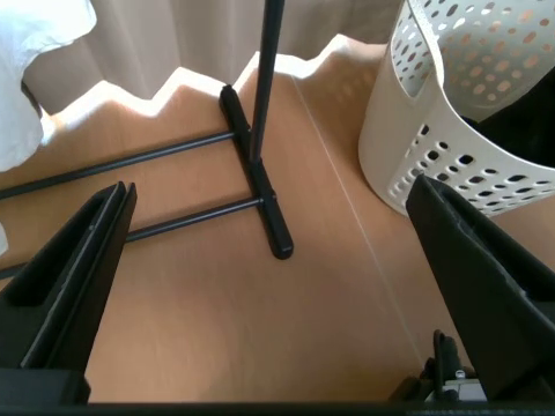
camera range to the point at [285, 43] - 843 millimeters
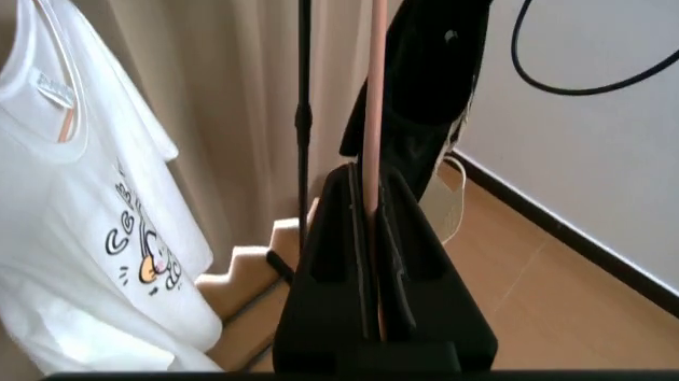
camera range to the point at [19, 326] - 256 millimeters
